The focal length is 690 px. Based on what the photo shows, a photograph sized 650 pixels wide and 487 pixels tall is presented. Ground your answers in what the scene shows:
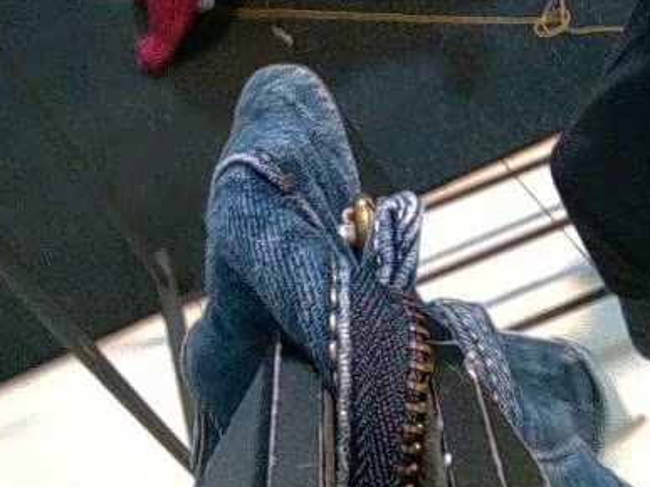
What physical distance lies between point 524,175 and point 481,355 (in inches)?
38.79

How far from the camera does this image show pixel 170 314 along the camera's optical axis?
895 millimetres

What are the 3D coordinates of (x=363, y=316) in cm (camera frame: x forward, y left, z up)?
(8.5, -0.5, -0.9)

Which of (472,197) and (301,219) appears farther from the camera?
(472,197)

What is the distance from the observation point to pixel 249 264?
0.095 meters

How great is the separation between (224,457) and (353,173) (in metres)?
0.059

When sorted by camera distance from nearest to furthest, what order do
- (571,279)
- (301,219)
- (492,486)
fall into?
(492,486) < (301,219) < (571,279)

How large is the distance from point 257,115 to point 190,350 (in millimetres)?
45

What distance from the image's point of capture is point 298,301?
0.282 ft

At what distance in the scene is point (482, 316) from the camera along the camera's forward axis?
138 mm

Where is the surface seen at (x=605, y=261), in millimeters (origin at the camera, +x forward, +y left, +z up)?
(618, -251, -15)

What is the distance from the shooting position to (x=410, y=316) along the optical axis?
0.086 m

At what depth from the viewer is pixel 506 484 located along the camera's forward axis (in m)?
0.072

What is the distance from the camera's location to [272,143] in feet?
0.372

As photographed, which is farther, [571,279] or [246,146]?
[571,279]

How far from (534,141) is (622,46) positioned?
0.639 m

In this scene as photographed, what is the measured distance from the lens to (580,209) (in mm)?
596

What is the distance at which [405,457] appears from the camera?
7.6cm

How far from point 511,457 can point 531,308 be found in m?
0.884

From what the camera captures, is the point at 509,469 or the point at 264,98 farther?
the point at 264,98

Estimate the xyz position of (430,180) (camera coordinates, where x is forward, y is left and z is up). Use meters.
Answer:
(1.110, -0.171, 0.102)

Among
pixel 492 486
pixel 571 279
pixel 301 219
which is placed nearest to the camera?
pixel 492 486

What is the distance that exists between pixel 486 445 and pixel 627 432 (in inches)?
32.46
